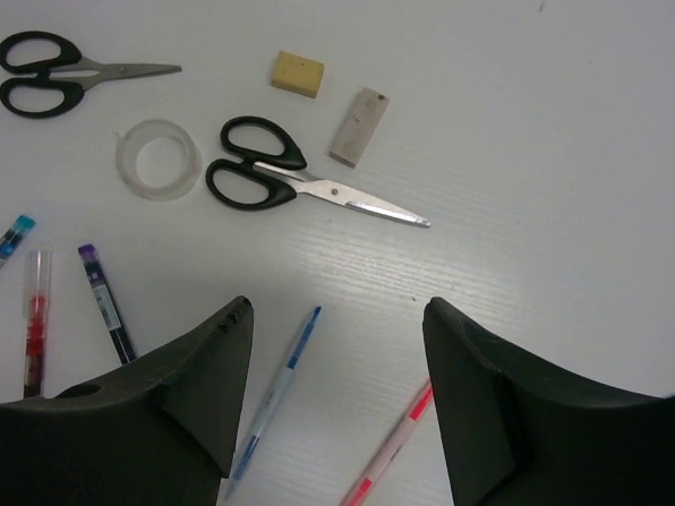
(1) my fingertips and the tape roll, less than 40cm apart?
Options: No | Yes
Solution: Yes
(2) Give me the side offset to the purple pen @ (90, 256), measured from the fingertips.
Options: 16.1cm right | 16.1cm left
Solution: 16.1cm left
(3) Which side would I find the blue pen @ (283, 378) on relative to my fingers, left or right?
Options: right | left
Solution: left
(4) How far back from the lens is the red pen @ (36, 301)?
Options: 44.9cm | 11.0cm | 17.6cm | 28.1cm
Solution: 28.1cm
